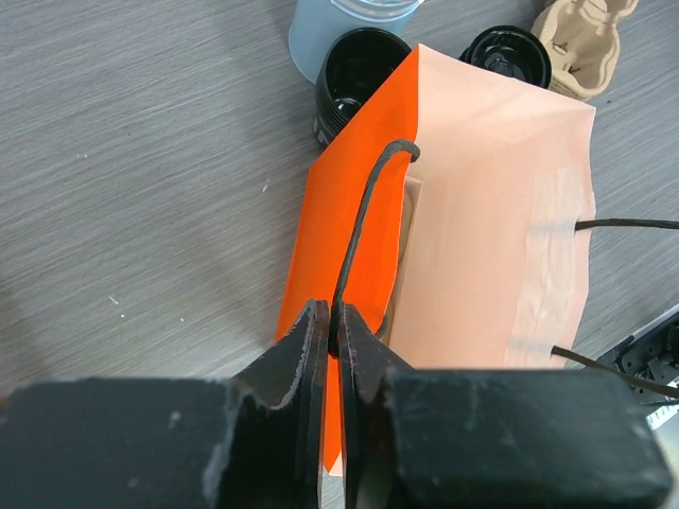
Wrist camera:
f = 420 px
The black cup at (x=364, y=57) won't move. To reach it, does the orange paper bag at (x=512, y=241) go up or down in the image? up
right or left: where does the black cup have to go to get to the orange paper bag at (x=512, y=241)? right
